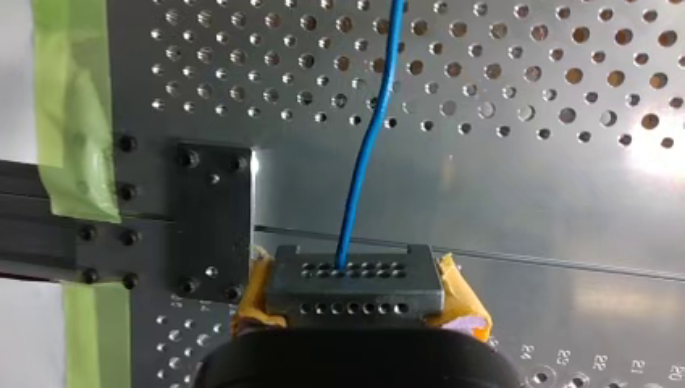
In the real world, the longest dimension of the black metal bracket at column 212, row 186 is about 98 millimetres.
